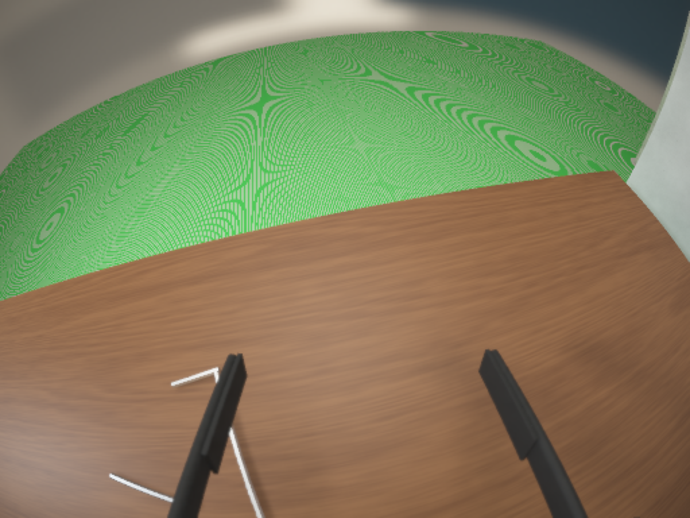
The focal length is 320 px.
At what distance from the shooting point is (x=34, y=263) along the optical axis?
136.8 centimetres

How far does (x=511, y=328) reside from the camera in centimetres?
16.0

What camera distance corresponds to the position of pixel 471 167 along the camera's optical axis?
1.539m

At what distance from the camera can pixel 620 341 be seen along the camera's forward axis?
0.470ft

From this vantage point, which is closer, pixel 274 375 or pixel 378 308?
pixel 274 375

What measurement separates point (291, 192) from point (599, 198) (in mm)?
1387

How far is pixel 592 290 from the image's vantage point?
0.168 metres

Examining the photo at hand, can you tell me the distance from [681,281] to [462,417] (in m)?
0.234

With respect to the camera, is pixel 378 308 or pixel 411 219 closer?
pixel 378 308

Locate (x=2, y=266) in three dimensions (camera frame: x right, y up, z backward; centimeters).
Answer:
(-258.4, -5.6, -139.6)

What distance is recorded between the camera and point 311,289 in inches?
7.32

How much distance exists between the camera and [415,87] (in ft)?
7.332

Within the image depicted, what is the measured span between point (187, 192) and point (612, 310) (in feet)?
5.927

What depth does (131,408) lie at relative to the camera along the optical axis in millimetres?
142

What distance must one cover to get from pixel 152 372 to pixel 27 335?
0.160 meters

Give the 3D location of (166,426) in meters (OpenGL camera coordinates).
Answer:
(-0.096, -0.090, -0.136)
